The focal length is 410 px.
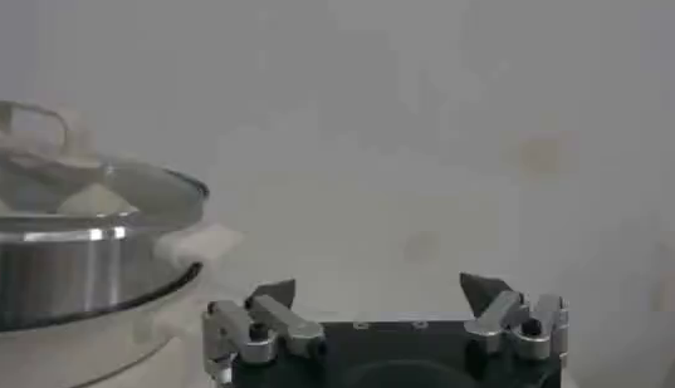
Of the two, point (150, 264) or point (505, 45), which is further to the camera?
point (505, 45)

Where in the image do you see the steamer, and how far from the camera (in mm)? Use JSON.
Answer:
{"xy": [58, 264], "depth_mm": 276}

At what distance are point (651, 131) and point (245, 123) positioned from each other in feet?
1.99

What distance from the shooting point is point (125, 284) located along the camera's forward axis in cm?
31.0

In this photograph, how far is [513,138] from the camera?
593 mm

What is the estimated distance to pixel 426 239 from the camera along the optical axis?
63.2 centimetres

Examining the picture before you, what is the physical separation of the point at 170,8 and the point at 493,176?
1.828 feet

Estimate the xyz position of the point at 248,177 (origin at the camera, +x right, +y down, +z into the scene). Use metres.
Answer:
(-0.140, -0.026, 0.659)

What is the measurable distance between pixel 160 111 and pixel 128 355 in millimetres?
444

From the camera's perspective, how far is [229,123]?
25.62 inches

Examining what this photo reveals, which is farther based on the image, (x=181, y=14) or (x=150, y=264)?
(x=181, y=14)

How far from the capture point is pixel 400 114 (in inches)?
24.05

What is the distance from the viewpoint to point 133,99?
66.9cm

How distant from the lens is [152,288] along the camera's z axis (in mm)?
333

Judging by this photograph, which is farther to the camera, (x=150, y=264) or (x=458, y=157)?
(x=458, y=157)

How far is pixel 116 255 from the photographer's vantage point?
0.30 metres

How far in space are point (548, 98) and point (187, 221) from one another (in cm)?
51.6

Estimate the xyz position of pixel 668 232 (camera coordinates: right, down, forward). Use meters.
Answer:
(0.496, 0.059, 0.580)
